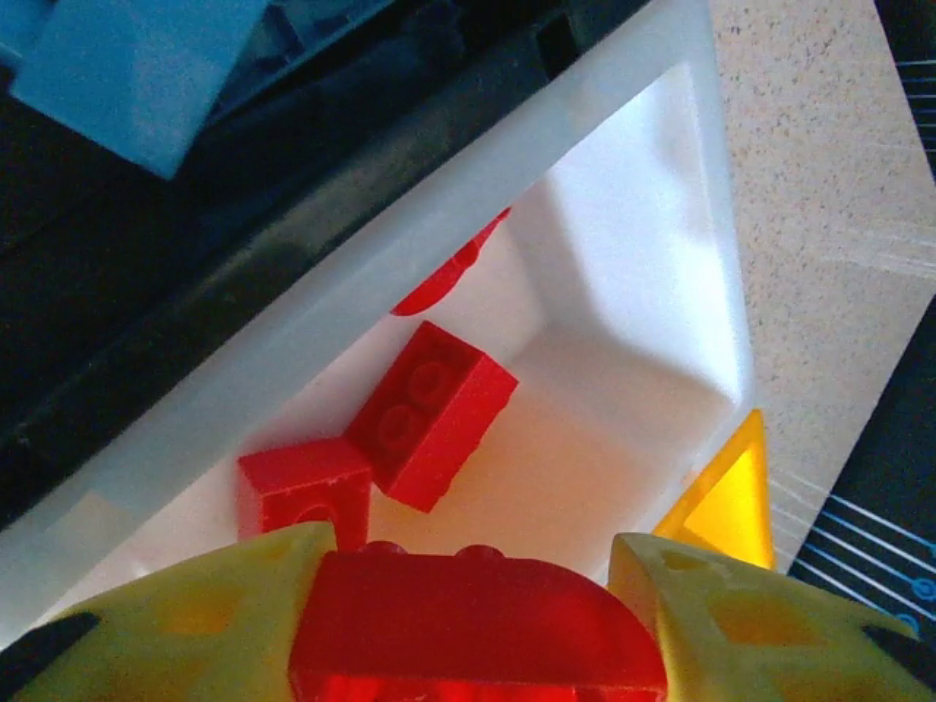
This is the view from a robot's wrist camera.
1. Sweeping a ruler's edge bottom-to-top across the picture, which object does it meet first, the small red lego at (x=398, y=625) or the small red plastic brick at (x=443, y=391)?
the small red lego
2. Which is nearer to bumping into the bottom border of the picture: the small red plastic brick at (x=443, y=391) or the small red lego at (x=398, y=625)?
the small red lego
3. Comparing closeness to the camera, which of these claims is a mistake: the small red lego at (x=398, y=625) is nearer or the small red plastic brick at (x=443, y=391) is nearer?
the small red plastic brick is nearer
